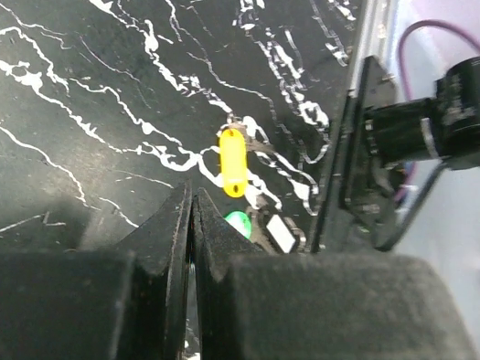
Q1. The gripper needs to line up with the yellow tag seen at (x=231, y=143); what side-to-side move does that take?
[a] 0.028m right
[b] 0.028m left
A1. [a] 0.028m right

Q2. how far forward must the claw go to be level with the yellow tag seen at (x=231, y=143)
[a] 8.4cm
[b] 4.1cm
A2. [a] 8.4cm

